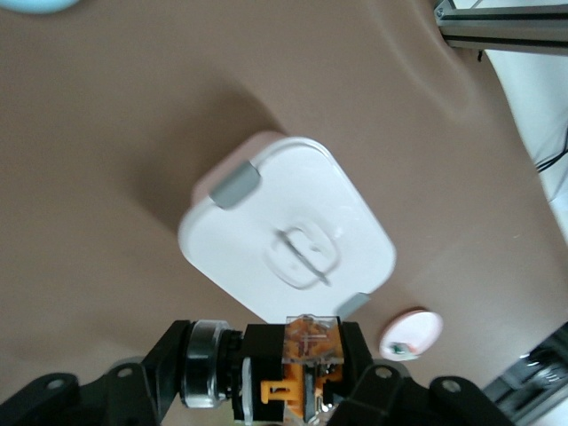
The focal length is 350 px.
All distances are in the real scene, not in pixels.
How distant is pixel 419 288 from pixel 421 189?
0.299 m

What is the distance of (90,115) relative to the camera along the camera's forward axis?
1.569 ft

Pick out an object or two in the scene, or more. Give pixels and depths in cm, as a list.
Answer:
- orange switch (306, 357): 13.0 cm

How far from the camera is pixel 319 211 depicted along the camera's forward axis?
1.594ft

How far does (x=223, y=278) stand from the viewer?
0.488 metres

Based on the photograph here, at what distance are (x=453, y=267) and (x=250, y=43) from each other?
2.401 feet

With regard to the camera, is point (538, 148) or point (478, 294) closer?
point (538, 148)

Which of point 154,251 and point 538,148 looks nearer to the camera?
point 154,251

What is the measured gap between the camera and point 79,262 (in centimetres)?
57.5

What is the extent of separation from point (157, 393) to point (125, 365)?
0.60 inches

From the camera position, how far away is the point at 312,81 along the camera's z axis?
0.550 metres

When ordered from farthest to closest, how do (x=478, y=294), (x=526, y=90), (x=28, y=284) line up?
1. (x=478, y=294)
2. (x=526, y=90)
3. (x=28, y=284)

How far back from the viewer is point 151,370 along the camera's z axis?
11.8 cm

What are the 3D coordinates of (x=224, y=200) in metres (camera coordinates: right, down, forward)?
(-0.078, -0.021, 0.428)

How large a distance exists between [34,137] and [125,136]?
0.116 meters

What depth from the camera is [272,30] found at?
497mm

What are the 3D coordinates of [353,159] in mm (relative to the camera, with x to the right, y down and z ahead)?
(124, -107, 641)

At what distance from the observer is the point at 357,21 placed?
527 mm
